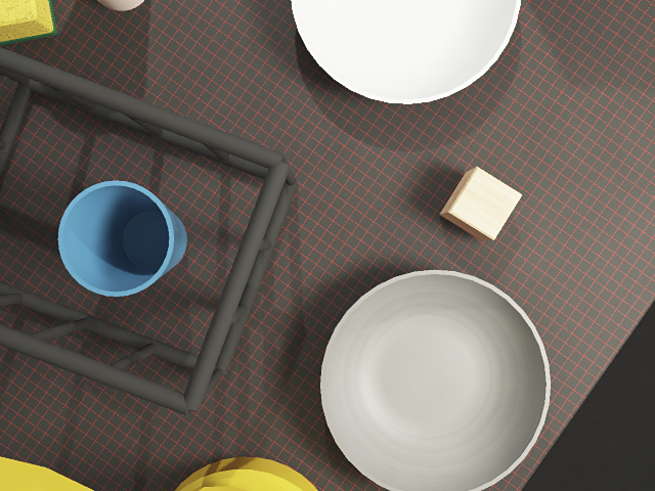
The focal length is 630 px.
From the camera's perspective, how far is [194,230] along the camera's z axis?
47.9cm

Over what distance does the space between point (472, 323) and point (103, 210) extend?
27.5 centimetres

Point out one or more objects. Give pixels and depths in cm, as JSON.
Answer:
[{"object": "cup", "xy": [120, 238], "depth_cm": 47.1}, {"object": "block", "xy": [480, 205], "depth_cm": 44.1}, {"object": "bowl", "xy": [435, 383], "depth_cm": 47.5}]

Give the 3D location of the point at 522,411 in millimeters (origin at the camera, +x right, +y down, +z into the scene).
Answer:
(141, 120, 457)

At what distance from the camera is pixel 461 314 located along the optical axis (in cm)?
47.0

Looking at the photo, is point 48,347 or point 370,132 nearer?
point 48,347

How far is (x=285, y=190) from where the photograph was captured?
0.466 m

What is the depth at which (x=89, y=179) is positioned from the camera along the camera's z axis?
1.573 feet

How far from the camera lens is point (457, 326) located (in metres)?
0.475

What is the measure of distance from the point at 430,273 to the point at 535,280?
9.3cm

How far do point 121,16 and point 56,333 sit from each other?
0.242 m

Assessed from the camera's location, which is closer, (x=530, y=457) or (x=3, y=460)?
(x=3, y=460)

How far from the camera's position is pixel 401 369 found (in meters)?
0.475

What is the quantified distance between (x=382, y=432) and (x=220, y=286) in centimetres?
16.2

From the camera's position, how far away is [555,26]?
0.480 m

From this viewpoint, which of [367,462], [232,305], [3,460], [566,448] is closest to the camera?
[3,460]

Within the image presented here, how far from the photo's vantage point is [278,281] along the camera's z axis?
47.9 centimetres

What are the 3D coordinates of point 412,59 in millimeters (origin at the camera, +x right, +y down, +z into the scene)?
(64, -140, 476)
